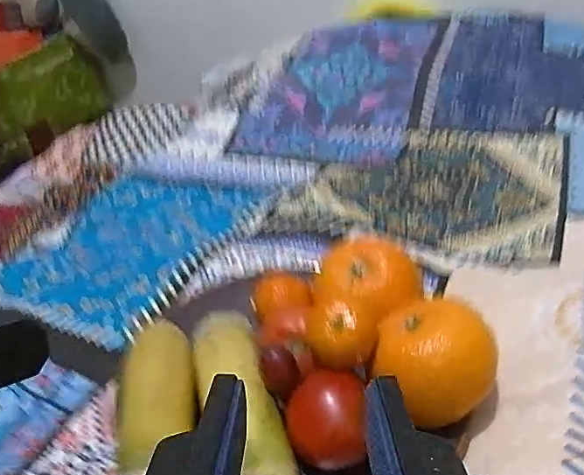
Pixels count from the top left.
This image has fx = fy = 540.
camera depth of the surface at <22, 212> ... 928 millimeters
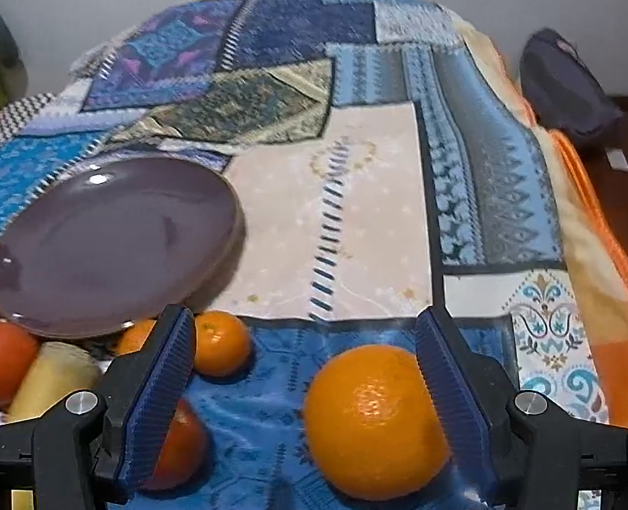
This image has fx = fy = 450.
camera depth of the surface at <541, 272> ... 238 millimeters
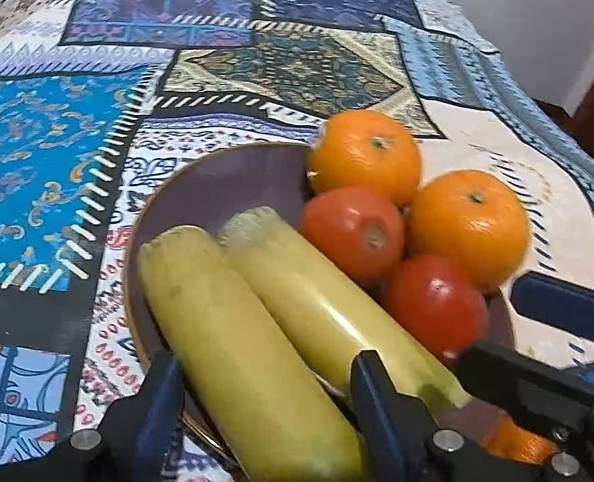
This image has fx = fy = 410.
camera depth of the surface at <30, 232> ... 171 millimeters
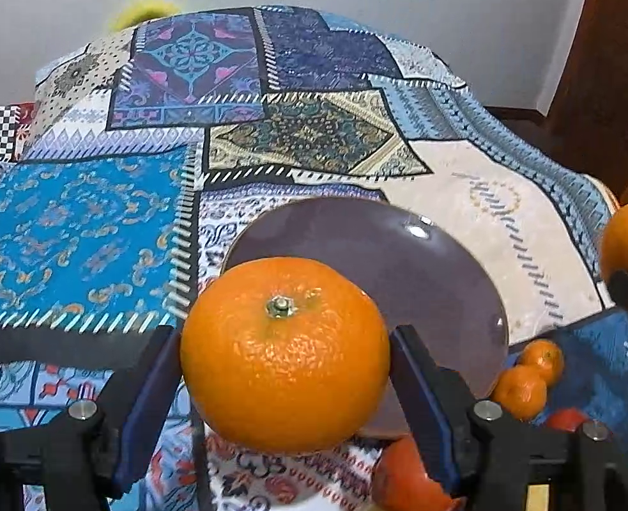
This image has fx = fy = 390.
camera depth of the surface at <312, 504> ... 162 millimeters
